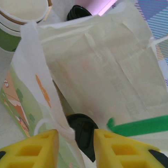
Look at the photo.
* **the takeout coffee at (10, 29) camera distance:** 9 inches
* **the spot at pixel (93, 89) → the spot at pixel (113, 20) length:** 5 inches
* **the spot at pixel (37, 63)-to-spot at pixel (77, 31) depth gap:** 4 inches
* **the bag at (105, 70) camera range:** 8 inches
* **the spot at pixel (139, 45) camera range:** 7 inches
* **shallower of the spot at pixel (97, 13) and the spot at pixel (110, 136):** the spot at pixel (110, 136)
